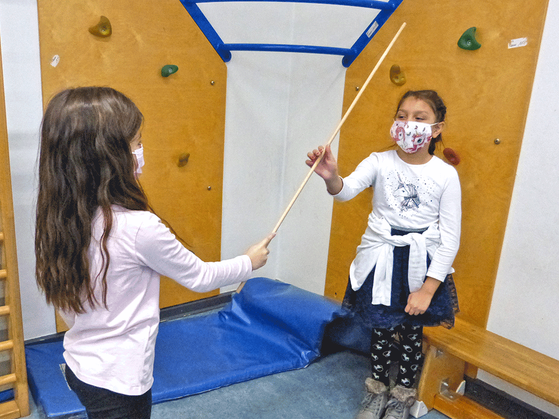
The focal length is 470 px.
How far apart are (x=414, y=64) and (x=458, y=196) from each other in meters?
0.75

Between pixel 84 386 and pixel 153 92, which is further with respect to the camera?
pixel 153 92

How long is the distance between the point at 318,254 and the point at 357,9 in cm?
132

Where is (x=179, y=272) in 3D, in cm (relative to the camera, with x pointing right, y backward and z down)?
(-22, -105, 14)

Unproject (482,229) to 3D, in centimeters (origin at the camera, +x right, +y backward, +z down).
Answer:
(84, -194, 8)

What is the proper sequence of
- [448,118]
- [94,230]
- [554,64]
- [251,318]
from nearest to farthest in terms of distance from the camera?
[94,230] < [554,64] < [448,118] < [251,318]

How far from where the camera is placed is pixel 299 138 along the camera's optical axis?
2.71 meters

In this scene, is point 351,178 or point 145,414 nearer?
point 145,414

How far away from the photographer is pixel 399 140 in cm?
161

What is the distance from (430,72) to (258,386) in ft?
5.10

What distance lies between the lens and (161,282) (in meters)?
2.43

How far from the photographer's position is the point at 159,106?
2259 mm

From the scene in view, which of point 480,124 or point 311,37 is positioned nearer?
point 480,124

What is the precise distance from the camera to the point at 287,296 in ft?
8.02

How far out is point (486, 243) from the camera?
6.35 feet

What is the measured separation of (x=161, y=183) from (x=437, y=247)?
1.38 metres

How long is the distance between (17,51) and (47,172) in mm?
1184

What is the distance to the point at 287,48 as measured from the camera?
7.13ft

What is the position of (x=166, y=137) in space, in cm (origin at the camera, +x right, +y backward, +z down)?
(-56, -232, -36)

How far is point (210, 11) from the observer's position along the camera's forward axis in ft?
7.73

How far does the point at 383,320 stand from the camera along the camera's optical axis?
1676 millimetres

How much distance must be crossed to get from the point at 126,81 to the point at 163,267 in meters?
1.39

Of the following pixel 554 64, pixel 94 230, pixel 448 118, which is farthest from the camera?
pixel 448 118
